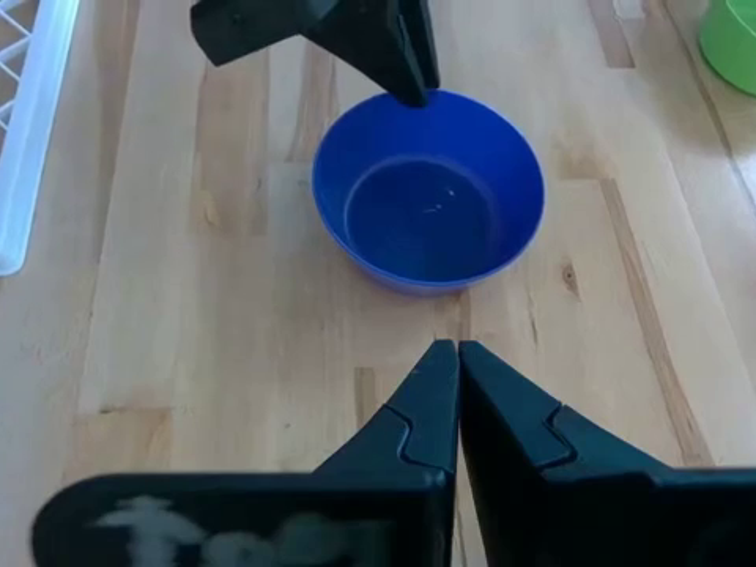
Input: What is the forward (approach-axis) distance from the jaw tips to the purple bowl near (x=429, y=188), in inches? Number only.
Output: 8.3
